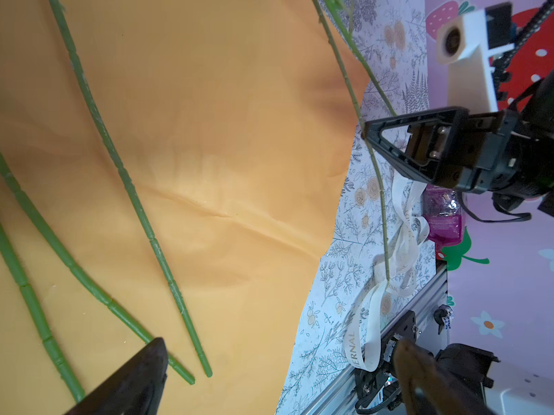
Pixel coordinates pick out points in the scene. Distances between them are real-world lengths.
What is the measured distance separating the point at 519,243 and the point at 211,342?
618mm

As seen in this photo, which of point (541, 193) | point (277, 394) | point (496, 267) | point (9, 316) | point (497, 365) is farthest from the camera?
point (496, 267)

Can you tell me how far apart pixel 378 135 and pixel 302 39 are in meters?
0.158

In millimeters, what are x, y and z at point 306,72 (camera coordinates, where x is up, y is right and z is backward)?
(151, 36, -283)

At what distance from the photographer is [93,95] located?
0.545 feet

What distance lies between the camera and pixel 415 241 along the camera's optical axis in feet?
1.374

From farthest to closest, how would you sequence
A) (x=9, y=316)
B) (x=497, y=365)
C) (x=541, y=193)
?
1. (x=497, y=365)
2. (x=541, y=193)
3. (x=9, y=316)

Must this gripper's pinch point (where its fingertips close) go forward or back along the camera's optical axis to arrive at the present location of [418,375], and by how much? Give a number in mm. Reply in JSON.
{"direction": "back", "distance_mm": 18}

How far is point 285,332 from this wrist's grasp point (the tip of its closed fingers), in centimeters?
19.8

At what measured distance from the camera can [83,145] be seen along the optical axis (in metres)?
0.163

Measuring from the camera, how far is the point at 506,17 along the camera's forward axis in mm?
176

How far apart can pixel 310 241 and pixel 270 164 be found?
0.104 metres

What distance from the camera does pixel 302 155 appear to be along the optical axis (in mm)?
281

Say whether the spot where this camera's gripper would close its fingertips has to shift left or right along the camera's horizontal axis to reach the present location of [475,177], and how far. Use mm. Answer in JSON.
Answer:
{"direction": "right", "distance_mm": 155}

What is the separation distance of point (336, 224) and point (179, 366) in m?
0.235

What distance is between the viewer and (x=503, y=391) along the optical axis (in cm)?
27.2

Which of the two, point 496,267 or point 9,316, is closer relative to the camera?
point 9,316

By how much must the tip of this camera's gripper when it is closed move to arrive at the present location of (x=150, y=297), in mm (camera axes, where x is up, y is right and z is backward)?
(-14, -103, -95)

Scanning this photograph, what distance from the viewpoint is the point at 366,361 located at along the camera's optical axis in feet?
1.139

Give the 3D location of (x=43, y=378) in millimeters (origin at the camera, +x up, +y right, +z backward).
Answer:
(-105, -153, -151)

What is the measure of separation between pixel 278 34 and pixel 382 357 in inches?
18.60

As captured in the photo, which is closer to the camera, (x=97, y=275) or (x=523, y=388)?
(x=97, y=275)

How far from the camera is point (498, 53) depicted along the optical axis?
18.4 centimetres

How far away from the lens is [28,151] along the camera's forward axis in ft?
0.485

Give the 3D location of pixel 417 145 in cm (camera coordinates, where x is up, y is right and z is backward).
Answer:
(5.2, 12.8, -20.9)

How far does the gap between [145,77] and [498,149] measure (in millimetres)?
271

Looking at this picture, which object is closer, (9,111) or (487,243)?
(9,111)
